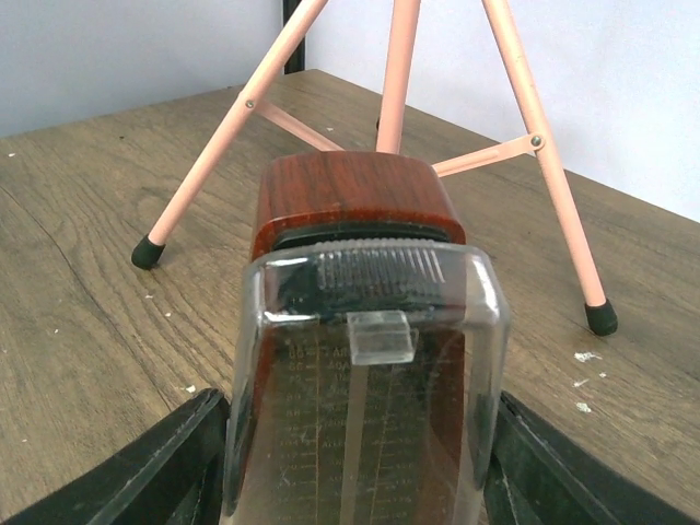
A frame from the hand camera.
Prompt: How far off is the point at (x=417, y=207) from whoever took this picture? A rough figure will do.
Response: About 3 in

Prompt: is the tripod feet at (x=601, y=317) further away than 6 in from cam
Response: Yes

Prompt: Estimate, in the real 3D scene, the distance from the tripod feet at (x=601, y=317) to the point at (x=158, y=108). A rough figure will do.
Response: About 23 in

